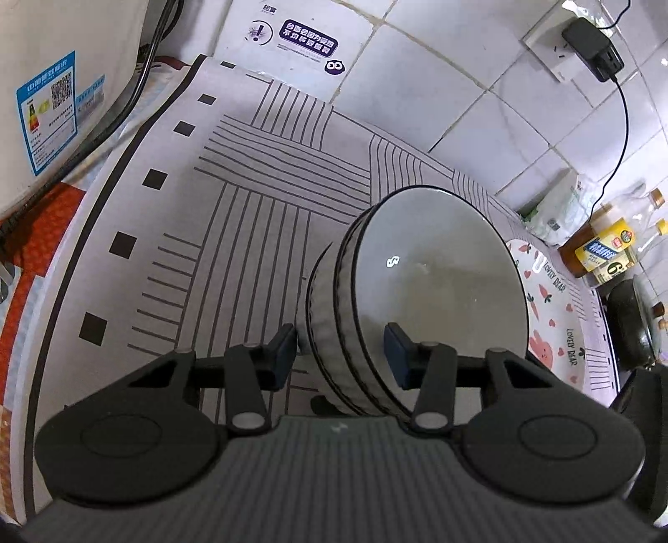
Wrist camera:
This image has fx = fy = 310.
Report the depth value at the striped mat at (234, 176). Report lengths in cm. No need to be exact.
Approx. 23 cm.
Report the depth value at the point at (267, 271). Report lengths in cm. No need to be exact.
Approx. 21 cm.
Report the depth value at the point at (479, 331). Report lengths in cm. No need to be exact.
Approx. 17 cm.
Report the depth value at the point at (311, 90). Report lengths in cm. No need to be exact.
Approx. 32 cm.
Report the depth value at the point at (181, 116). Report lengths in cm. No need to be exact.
Approx. 22 cm.
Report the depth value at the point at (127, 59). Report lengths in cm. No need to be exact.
Approx. 16 cm.
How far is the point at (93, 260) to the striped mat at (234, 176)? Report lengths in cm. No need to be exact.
Approx. 12 cm.
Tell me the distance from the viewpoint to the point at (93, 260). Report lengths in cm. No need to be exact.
Approx. 15 cm.
